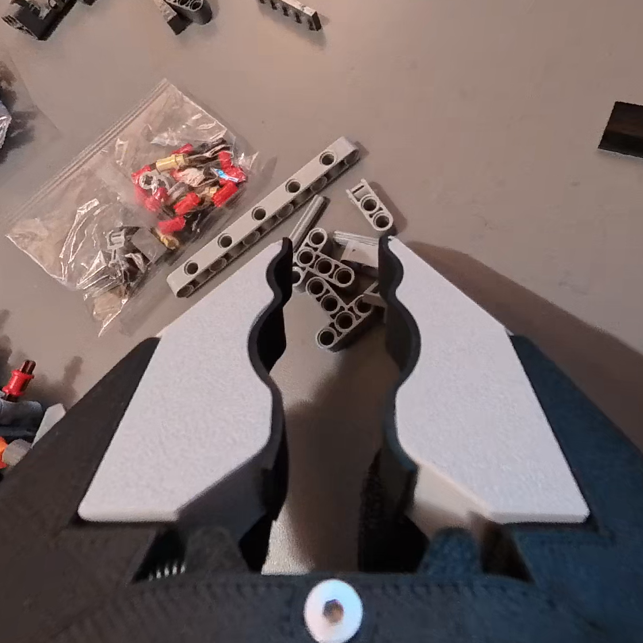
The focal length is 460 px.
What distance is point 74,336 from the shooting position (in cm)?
19.0

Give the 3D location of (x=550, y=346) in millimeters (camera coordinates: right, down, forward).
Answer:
(70, 6, 138)

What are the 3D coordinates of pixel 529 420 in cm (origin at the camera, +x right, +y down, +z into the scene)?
(3.4, 1.6, 7.6)

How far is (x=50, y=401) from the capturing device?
0.186 metres

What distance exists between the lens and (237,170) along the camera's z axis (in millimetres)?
178

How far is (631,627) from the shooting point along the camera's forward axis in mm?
53

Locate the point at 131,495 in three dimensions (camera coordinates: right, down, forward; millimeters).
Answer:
(-26, 24, 68)

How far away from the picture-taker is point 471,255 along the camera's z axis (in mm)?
151

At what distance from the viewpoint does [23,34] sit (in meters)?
0.245

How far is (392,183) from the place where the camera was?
16.5 centimetres

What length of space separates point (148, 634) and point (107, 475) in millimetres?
26

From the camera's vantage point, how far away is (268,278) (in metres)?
0.113

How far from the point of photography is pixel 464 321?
0.097 metres
